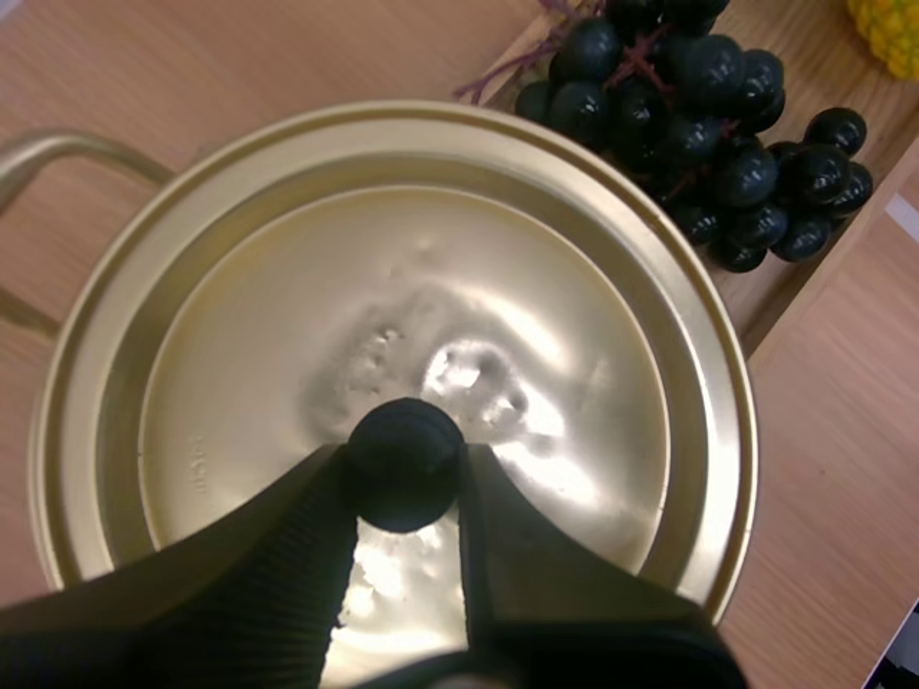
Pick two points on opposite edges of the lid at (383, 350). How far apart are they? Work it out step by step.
Real span: about 16.4 cm
Edges: (63, 334), (744, 369)
Span in pixels = sqrt((744 - 63)^2 + (369 - 334)^2) = 682 px
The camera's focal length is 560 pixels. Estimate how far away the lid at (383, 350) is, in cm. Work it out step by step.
Distance from the camera = focal length * real span / span in pixels = 560 * 16.4 / 682 = 13.5 cm
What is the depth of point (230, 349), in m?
0.14
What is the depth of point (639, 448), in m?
0.15
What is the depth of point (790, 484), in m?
0.25
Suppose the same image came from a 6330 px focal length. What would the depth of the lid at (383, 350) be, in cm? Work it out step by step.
Distance from the camera = focal length * real span / span in pixels = 6330 * 16.4 / 682 = 152.2 cm
